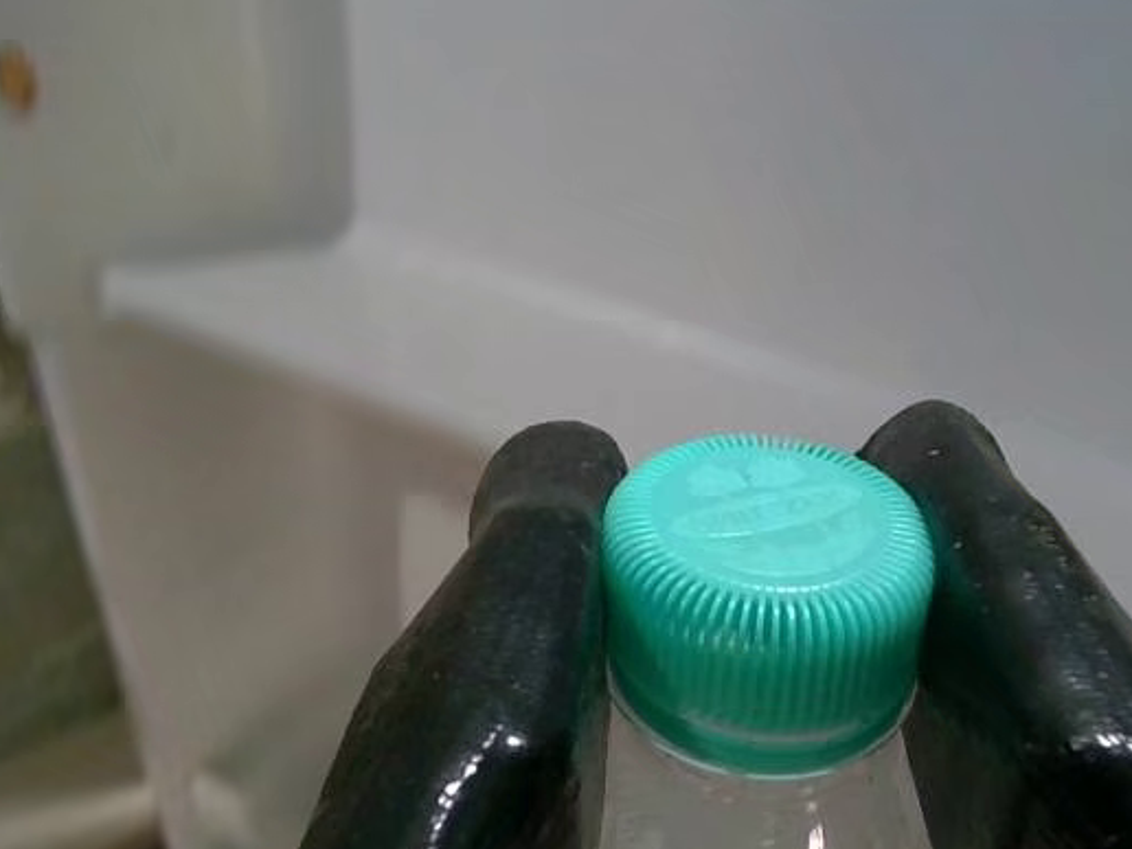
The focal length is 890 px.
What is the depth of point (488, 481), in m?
0.084
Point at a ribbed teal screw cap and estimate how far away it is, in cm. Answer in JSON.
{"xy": [766, 558], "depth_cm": 7.2}
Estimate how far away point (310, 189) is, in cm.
26.7
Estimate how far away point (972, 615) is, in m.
0.067
